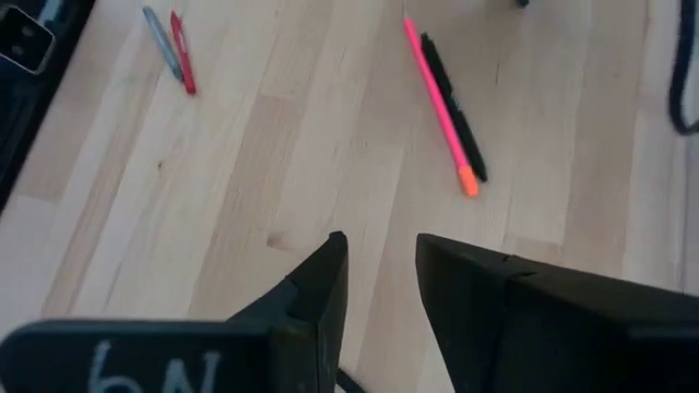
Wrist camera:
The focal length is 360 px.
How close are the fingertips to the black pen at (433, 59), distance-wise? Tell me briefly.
The Euclidean distance from the gripper fingertips to the black pen at (433, 59) is 263 millimeters.
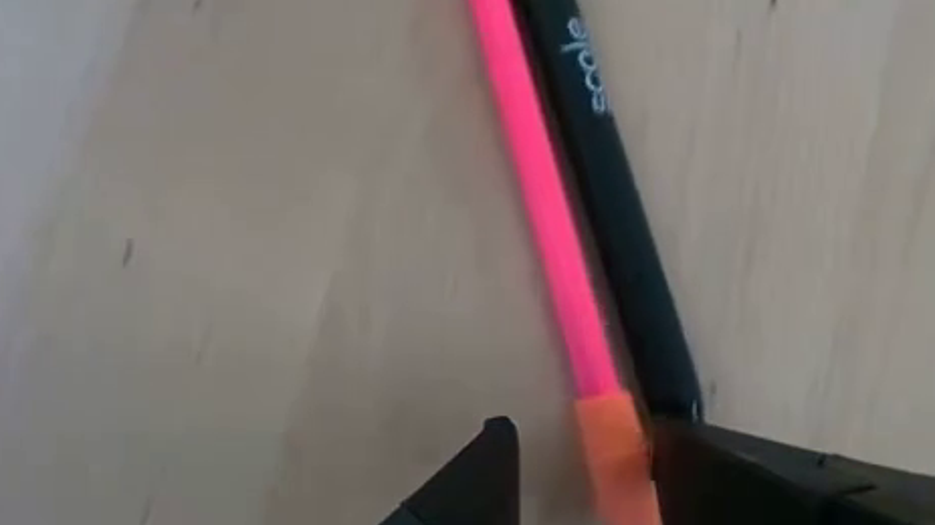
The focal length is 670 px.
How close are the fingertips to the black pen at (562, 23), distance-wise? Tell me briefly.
The Euclidean distance from the gripper fingertips to the black pen at (562, 23) is 79 millimeters.
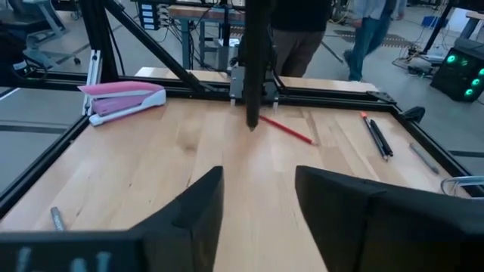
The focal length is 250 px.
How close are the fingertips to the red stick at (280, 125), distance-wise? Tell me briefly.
The Euclidean distance from the gripper fingertips to the red stick at (280, 125) is 449 millimeters.
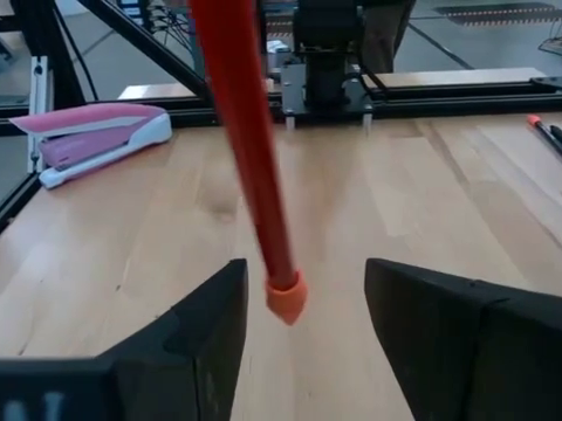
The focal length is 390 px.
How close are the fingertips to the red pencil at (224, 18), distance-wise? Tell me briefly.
The Euclidean distance from the gripper fingertips to the red pencil at (224, 18) is 76 millimeters.
